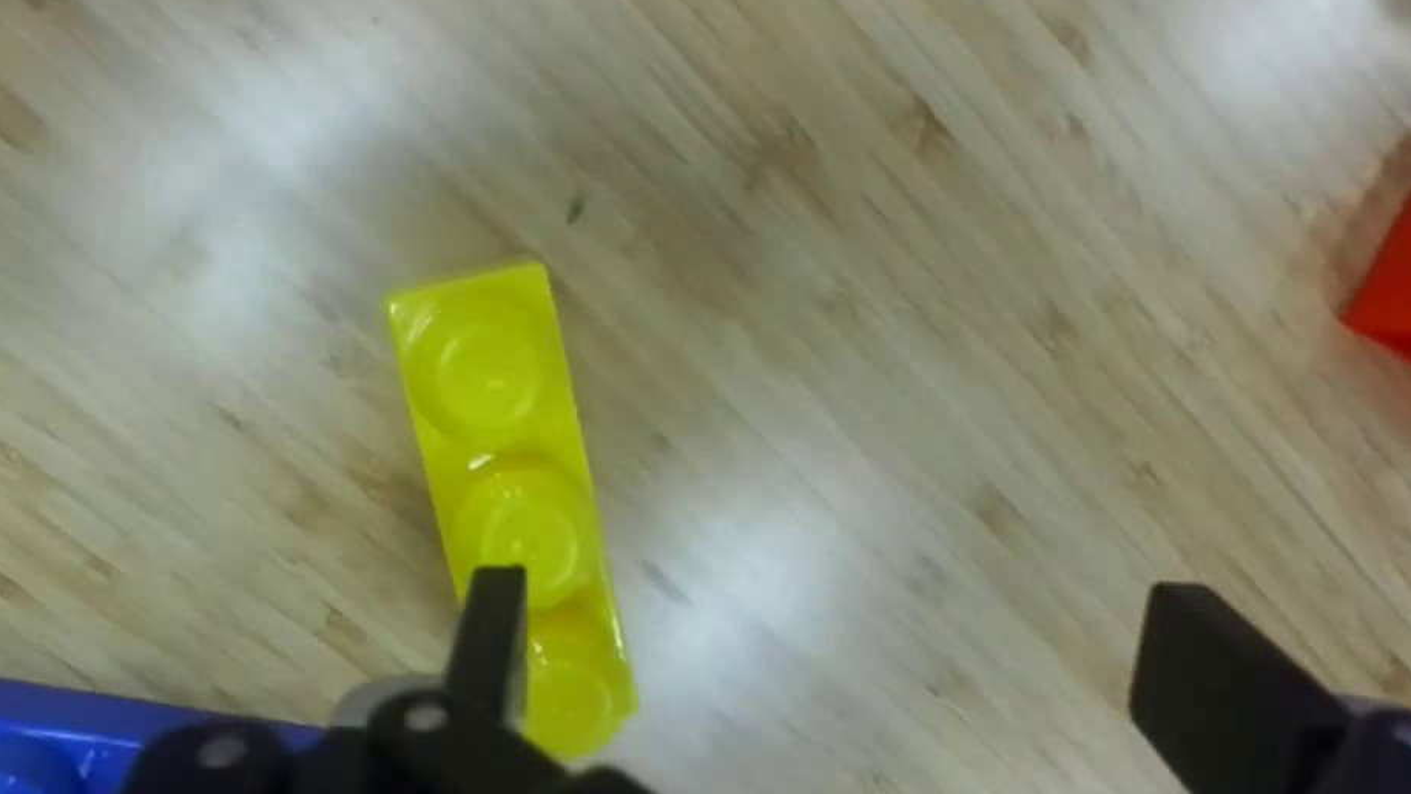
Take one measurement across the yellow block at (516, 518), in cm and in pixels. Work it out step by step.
Real size ≈ 2.9 cm
Endpoints: (439, 537), (595, 499)
Size in the image = √((595 - 439)² + (537 - 499)²) = 161 px
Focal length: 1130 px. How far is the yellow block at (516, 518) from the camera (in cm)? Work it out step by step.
Distance from the camera = focal length · real size / size in the image = 1130 · 2.9 / 161 = 20.4 cm
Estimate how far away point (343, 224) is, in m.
0.232
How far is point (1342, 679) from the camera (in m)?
0.303
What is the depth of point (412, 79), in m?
0.229
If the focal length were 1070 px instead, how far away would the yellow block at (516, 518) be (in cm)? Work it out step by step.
Distance from the camera = focal length · real size / size in the image = 1070 · 2.9 / 161 = 19.3 cm
